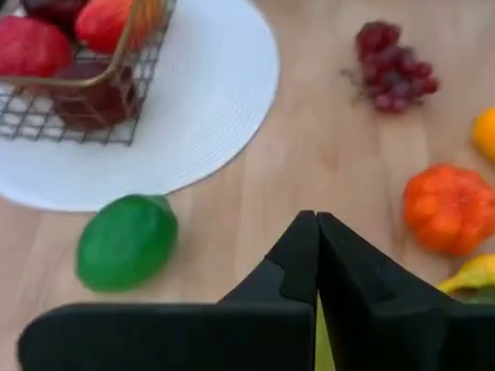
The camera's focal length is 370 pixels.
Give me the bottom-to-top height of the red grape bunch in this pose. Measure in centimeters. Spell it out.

five centimetres

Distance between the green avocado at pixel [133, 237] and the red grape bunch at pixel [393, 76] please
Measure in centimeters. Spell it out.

twenty-nine centimetres

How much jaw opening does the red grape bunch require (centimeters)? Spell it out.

six centimetres

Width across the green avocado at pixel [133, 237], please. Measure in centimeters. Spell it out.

seven centimetres

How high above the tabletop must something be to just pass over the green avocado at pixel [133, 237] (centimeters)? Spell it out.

six centimetres

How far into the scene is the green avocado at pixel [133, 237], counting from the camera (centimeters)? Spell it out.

twenty-eight centimetres

